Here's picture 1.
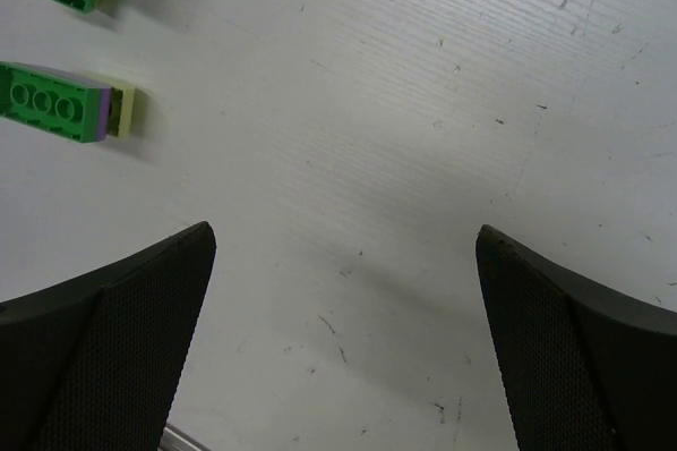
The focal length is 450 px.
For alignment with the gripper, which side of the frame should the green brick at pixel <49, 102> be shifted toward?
right
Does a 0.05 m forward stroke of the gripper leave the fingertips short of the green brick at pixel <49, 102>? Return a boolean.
true
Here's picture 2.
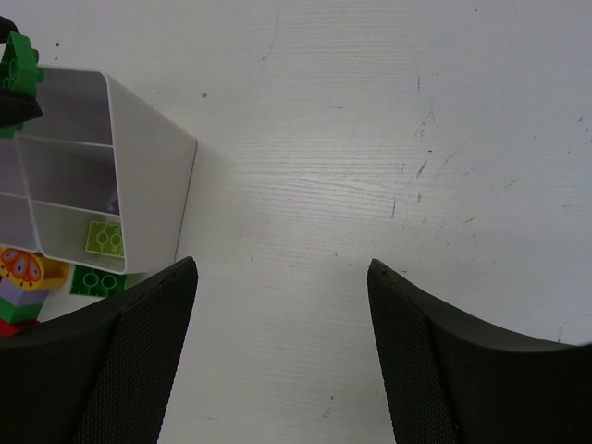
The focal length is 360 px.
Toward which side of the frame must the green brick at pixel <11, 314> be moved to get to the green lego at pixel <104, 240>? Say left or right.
right
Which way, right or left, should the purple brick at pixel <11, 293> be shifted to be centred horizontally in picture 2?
right
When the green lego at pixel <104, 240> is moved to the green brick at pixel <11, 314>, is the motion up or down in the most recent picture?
down
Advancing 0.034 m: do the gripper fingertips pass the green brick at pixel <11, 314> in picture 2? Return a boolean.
false
